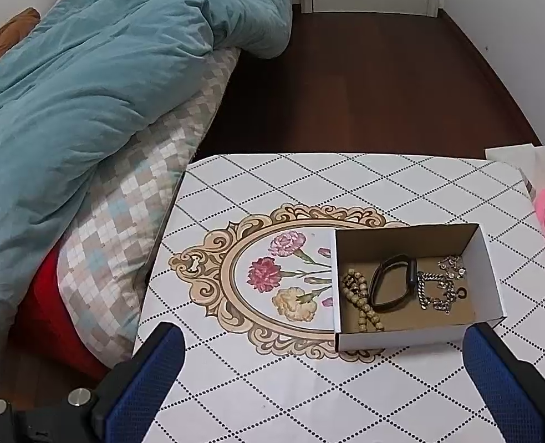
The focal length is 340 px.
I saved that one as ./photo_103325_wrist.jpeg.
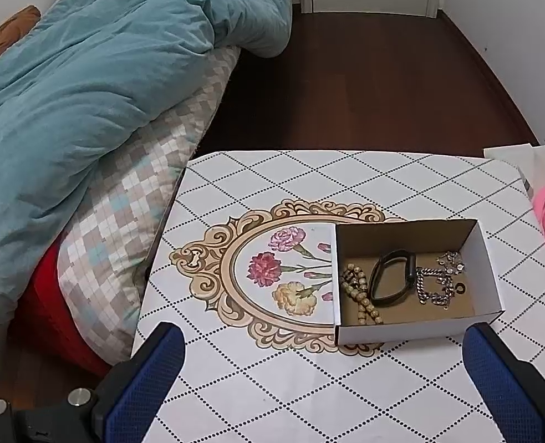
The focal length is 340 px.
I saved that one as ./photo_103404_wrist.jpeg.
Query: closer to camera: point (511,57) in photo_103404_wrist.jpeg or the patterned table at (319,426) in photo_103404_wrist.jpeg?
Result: Between point (511,57) in photo_103404_wrist.jpeg and the patterned table at (319,426) in photo_103404_wrist.jpeg, the one closer to the camera is the patterned table at (319,426) in photo_103404_wrist.jpeg.
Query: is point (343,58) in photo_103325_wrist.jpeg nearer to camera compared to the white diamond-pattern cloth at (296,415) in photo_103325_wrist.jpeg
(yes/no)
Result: No
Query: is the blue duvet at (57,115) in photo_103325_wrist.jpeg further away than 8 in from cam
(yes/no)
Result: Yes
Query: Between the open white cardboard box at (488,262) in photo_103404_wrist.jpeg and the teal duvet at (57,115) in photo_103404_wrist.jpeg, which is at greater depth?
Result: From the camera's viewpoint, the farther of the open white cardboard box at (488,262) in photo_103404_wrist.jpeg and the teal duvet at (57,115) in photo_103404_wrist.jpeg is the teal duvet.
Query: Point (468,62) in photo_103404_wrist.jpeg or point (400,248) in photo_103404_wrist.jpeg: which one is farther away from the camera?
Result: Between point (400,248) in photo_103404_wrist.jpeg and point (468,62) in photo_103404_wrist.jpeg, the one that lies farther from the camera is point (468,62) in photo_103404_wrist.jpeg.
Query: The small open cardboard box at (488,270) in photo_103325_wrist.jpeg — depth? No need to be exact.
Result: The z-distance from the camera to the small open cardboard box at (488,270) in photo_103325_wrist.jpeg is 12 in.
